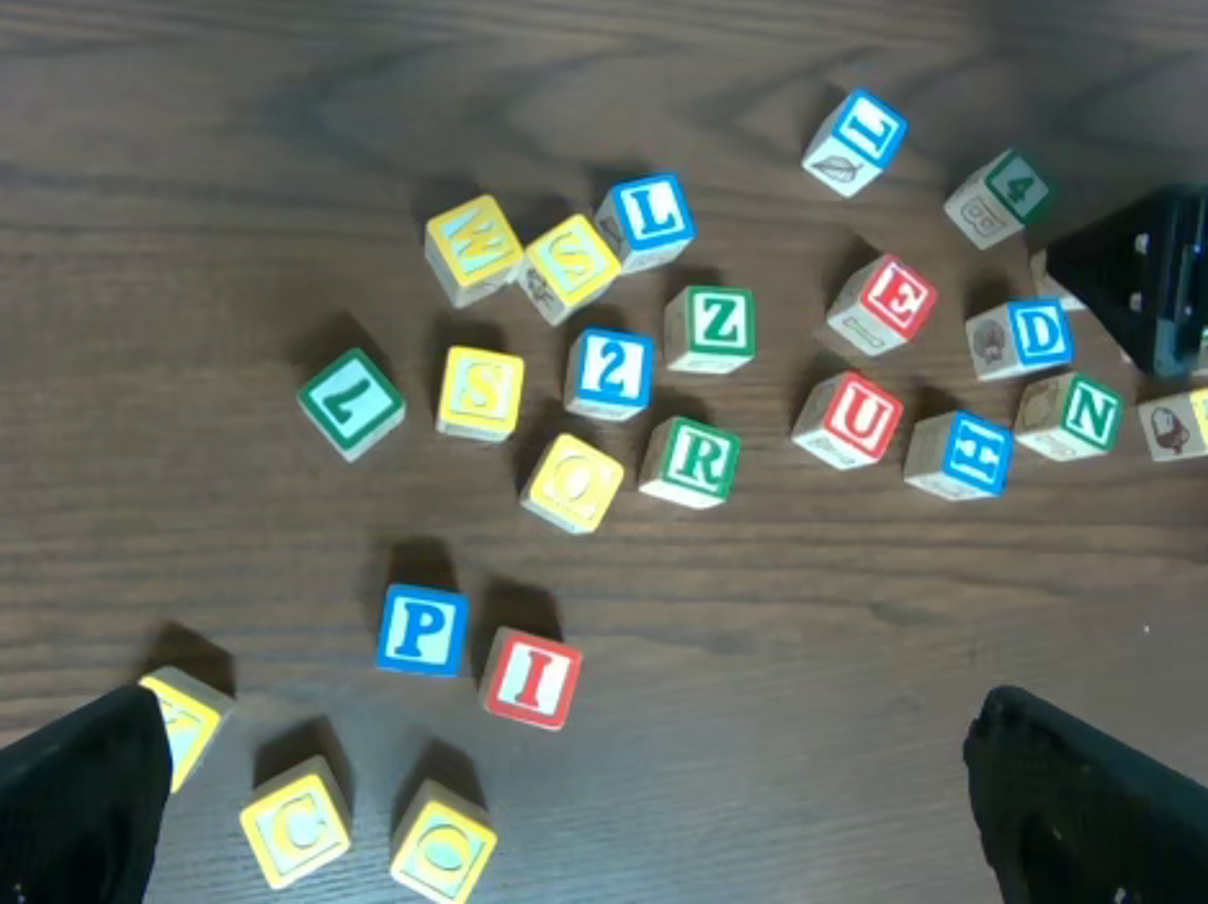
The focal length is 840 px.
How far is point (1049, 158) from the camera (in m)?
0.437
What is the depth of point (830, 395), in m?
0.362
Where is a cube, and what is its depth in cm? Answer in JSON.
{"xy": [853, 145], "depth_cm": 37.9}
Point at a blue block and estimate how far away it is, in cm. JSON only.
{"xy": [426, 611], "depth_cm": 31.1}
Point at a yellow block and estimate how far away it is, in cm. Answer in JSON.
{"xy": [292, 822], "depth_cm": 29.1}
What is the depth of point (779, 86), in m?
0.411
